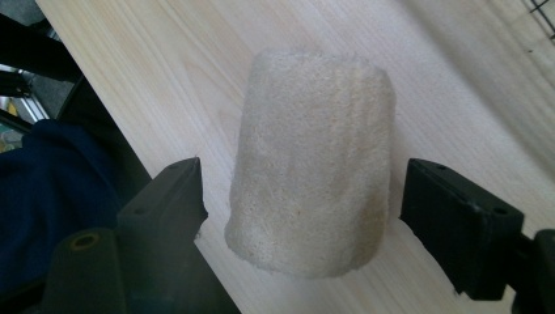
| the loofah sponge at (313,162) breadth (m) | 0.06 |
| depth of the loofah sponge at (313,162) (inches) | 4 |
